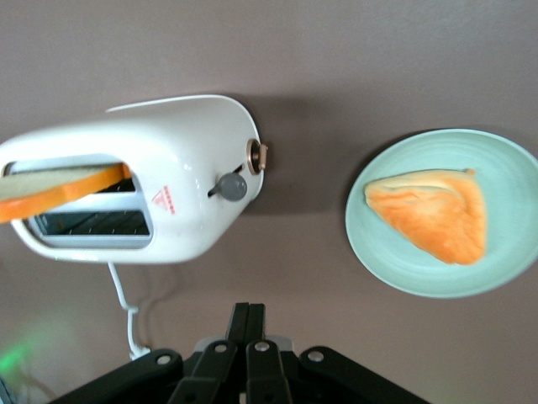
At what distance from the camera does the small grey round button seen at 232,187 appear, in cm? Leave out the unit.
25.8

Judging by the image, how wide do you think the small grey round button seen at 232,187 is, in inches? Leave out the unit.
0.9

